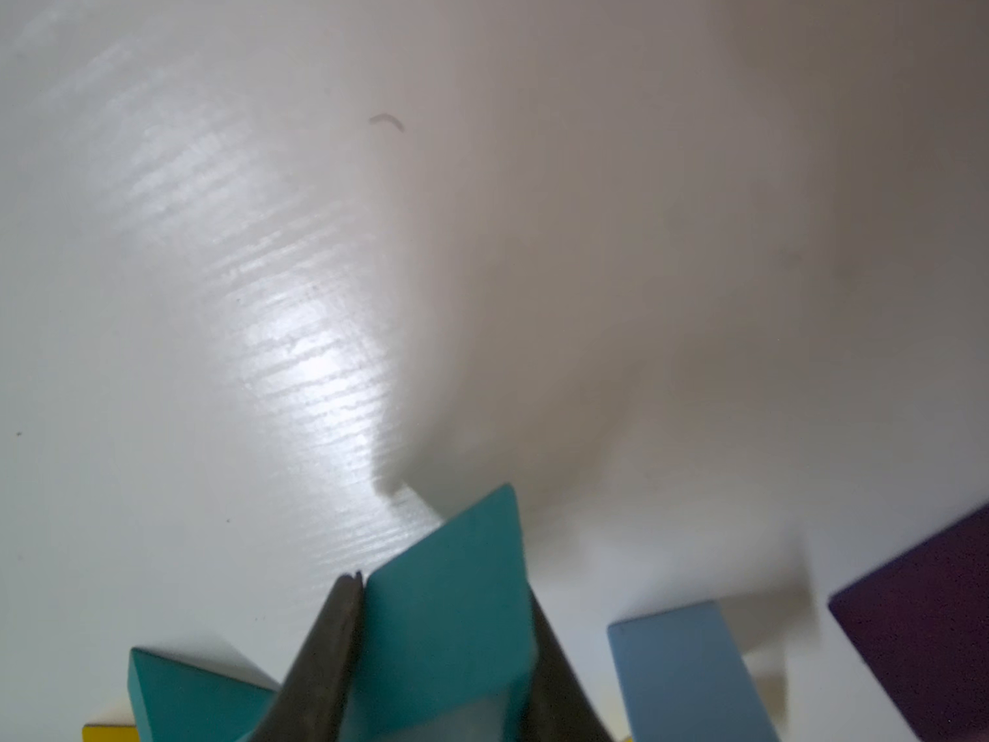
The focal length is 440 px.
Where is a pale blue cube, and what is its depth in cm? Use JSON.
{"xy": [689, 673], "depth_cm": 10.3}
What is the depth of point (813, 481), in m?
0.10
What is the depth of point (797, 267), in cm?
7.4
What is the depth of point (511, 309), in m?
0.08
